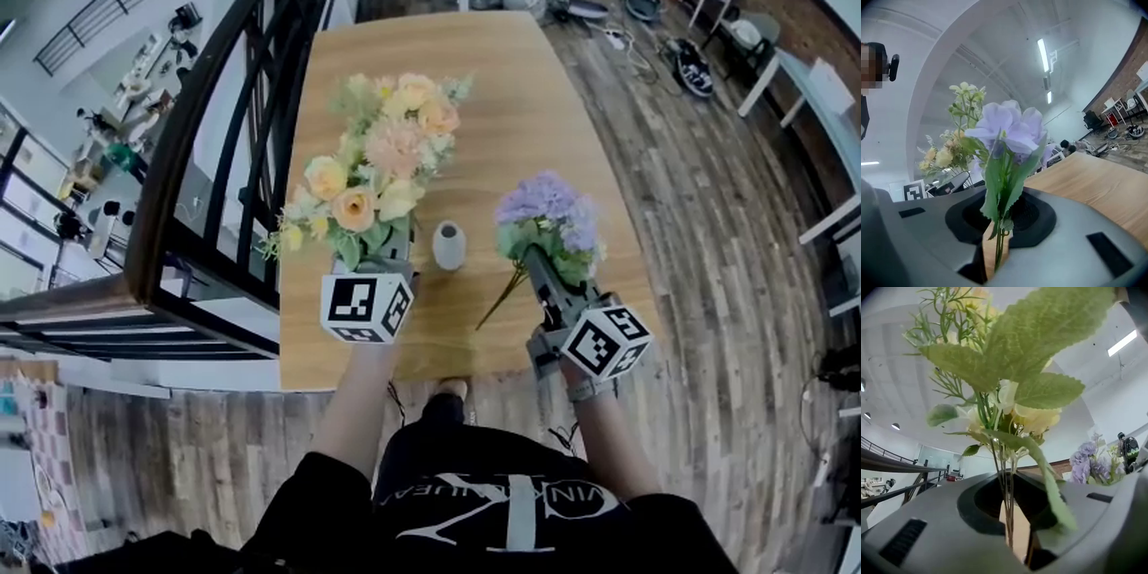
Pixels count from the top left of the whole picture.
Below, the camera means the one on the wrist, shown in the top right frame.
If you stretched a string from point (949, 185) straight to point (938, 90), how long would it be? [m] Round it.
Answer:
Approximately 2.8 metres
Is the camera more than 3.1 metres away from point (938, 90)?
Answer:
No
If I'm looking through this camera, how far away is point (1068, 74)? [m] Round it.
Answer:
Approximately 2.7 metres
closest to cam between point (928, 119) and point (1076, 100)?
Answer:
Point (928, 119)
